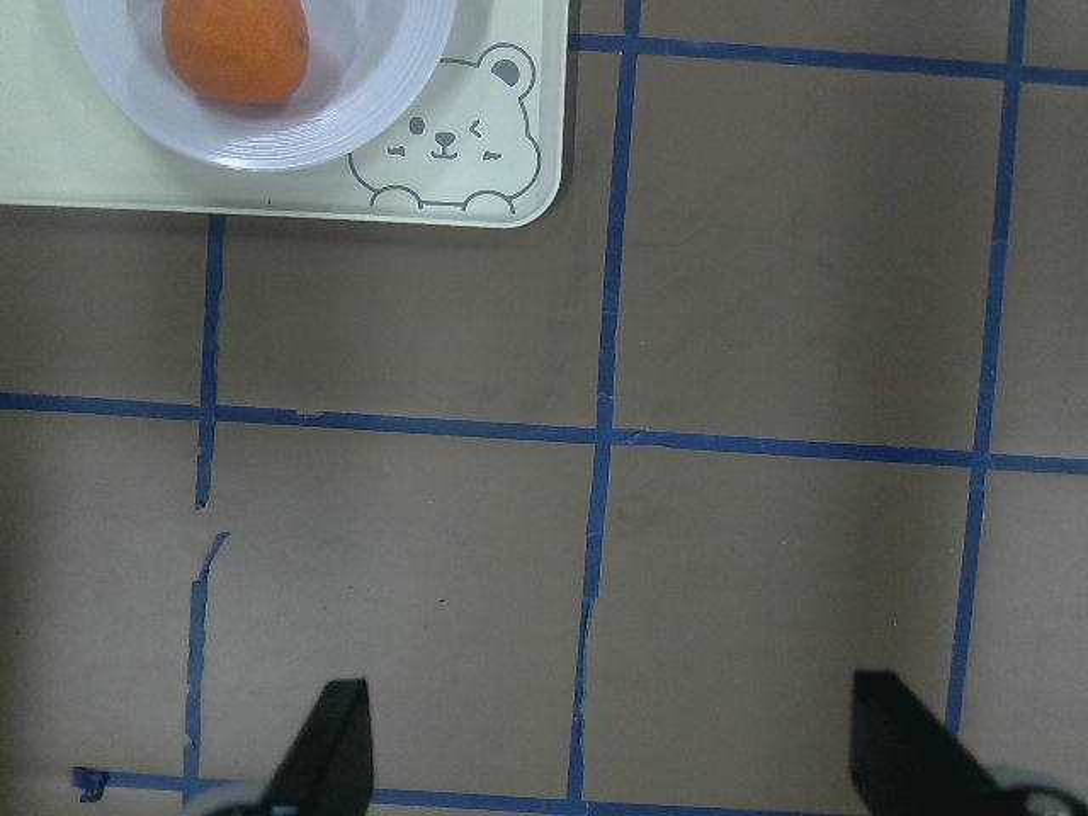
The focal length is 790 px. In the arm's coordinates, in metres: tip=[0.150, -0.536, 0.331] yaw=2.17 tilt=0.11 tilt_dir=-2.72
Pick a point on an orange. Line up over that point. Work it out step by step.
Orange: pixel (232, 50)
Going straight down, the gripper lands at: (561, 506)
Error right in the picture: about -0.171 m
Error up in the picture: about 0.253 m
Picture right, in the arm's axes = (cos(yaw), sin(yaw)) = (cos(2.17), sin(2.17)) = (-0.564, 0.826)
Picture up, in the arm's axes = (-sin(yaw), cos(yaw)) = (-0.826, -0.564)
Move = error right * picture right + error up * picture up = -0.171 * (-0.564, 0.826) + 0.253 * (-0.826, -0.564) = (-0.113, -0.284) m
Target = tip + move = (0.150, -0.536) + (-0.113, -0.284) = (0.037, -0.820) m
Distance to move = sqrt((-0.113)^2 + (-0.284)^2) = 0.306 m
Lined up before moving (within 0.02 m)? 0.306 >= 0.02, so no
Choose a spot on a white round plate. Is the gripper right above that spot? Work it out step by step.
White round plate: pixel (376, 50)
Going straight down, the gripper lands at: (561, 506)
Error right in the picture: about -0.105 m
Error up in the picture: about 0.275 m
Picture right, in the arm's axes = (cos(yaw), sin(yaw)) = (cos(2.17), sin(2.17)) = (-0.564, 0.826)
Picture up, in the arm's axes = (-sin(yaw), cos(yaw)) = (-0.826, -0.564)
Move = error right * picture right + error up * picture up = -0.105 * (-0.564, 0.826) + 0.275 * (-0.826, -0.564) = (-0.168, -0.242) m
Target = tip + move = (0.150, -0.536) + (-0.168, -0.242) = (-0.018, -0.778) m
Distance to move = sqrt((-0.168)^2 + (-0.242)^2) = 0.295 m
Lined up (within 0.02 m)? 0.295 >= 0.02, so no
